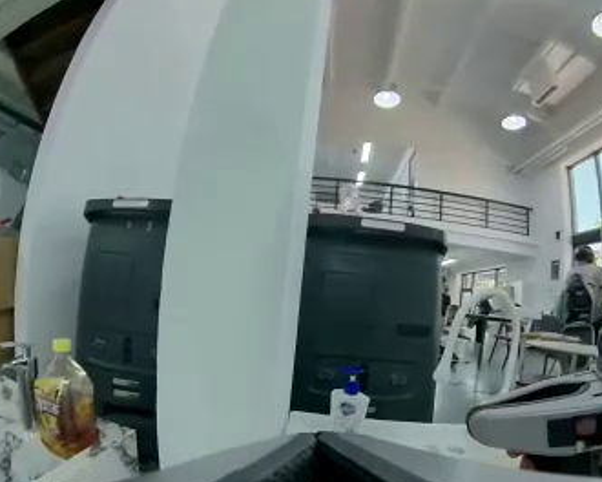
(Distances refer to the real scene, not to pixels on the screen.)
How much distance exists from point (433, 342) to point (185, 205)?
785 mm

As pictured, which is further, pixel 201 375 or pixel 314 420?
pixel 314 420

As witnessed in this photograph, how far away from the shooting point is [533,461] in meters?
0.118

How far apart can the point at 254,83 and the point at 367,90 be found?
6.294m

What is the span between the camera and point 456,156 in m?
5.652

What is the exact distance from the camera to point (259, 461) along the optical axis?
0.222 ft

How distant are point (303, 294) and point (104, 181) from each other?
98.4 centimetres

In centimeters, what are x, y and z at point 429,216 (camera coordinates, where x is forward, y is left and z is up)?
(570.5, -277.1, 59.7)

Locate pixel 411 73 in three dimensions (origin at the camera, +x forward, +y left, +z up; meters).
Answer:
(5.004, -2.119, 3.380)

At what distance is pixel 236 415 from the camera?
37.9cm

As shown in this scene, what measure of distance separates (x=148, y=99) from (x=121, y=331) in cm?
115.5

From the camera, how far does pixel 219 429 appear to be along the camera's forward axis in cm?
37.7

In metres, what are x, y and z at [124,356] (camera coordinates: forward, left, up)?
(0.751, 0.575, -0.353)

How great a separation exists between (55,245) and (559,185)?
24.711 ft

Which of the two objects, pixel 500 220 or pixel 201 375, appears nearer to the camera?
pixel 201 375

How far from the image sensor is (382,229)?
76.7 centimetres

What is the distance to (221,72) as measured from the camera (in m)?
0.503

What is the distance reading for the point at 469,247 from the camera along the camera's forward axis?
5.428 metres

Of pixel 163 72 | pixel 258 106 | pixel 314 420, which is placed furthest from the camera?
pixel 163 72

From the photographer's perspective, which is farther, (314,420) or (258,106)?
(314,420)

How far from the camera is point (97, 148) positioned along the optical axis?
1.021 metres

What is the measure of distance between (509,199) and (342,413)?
22.550 ft

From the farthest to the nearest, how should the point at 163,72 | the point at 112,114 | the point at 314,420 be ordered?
the point at 163,72
the point at 112,114
the point at 314,420
